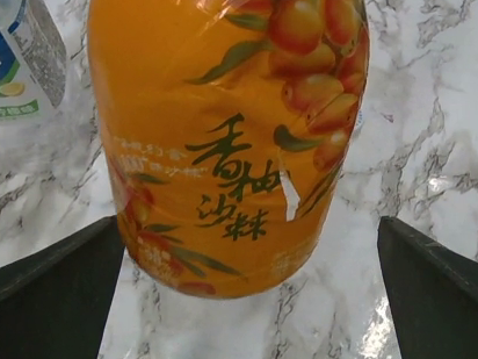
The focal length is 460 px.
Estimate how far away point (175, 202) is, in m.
0.100
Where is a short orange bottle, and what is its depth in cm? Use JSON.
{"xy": [227, 41], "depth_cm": 7.9}
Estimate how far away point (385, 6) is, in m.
0.405
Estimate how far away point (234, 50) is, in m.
0.080
